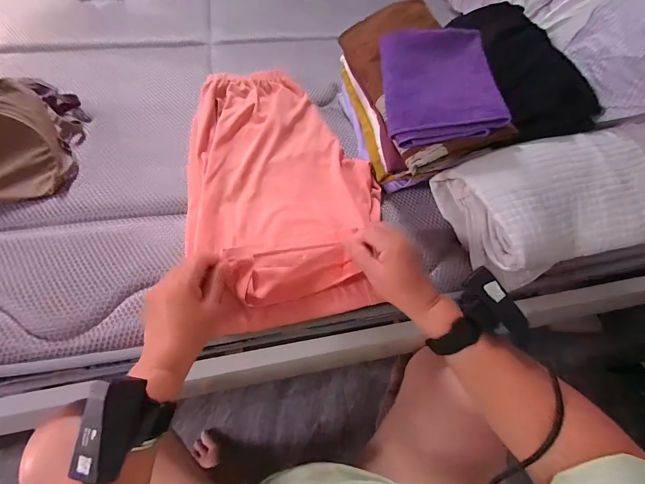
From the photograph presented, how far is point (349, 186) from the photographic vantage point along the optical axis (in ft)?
1.512

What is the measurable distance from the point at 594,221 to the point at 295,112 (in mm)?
450

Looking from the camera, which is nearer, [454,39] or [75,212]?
[454,39]

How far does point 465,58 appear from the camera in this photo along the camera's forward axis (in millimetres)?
393

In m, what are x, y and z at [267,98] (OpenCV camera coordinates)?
(-0.099, -0.256, 0.545)

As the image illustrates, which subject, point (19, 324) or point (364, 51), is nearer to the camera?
point (19, 324)

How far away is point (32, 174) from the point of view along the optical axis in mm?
421

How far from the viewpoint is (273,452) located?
72.9 centimetres

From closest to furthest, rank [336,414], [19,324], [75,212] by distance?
[19,324] → [75,212] → [336,414]

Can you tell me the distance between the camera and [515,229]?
34.9 cm

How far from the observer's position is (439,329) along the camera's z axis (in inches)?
12.43

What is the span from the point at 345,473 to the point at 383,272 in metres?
0.271

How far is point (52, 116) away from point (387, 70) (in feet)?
1.656

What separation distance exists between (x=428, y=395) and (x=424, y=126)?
36.3 cm

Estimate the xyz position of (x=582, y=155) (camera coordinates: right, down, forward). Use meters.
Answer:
(0.329, -0.110, 0.386)

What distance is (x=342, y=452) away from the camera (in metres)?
0.734

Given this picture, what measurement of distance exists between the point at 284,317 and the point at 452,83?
0.363 m

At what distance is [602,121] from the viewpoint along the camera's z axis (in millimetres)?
409

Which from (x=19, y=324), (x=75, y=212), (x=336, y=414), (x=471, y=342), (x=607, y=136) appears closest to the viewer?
(x=471, y=342)

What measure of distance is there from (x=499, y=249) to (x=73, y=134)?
0.658 metres

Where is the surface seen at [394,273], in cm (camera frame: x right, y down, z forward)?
(7.7, 3.4, 32.7)

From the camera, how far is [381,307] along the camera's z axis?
39.8 cm
